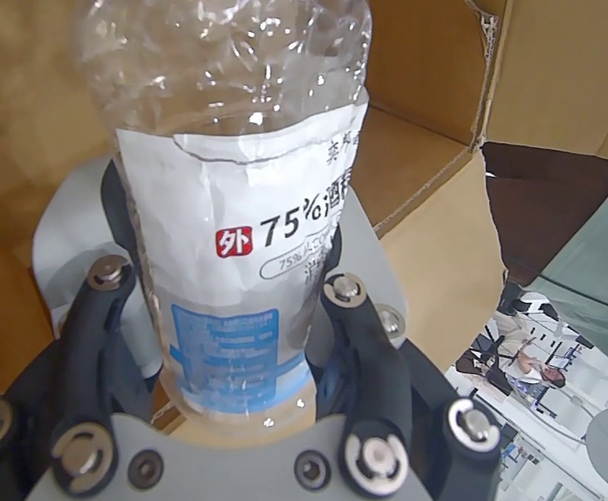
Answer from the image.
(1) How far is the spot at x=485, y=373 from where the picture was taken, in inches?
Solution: 201.2
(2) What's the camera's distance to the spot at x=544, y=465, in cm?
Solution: 506.5
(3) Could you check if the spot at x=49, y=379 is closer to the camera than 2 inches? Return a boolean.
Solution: false
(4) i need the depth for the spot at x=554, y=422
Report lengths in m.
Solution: 4.919
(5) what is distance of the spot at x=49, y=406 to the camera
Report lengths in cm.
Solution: 6.5
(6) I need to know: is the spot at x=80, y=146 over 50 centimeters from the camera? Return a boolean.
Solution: false
